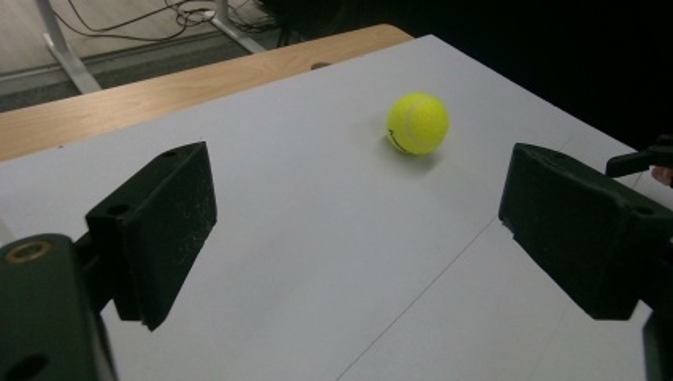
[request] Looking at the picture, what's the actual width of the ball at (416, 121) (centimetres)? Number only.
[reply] 6
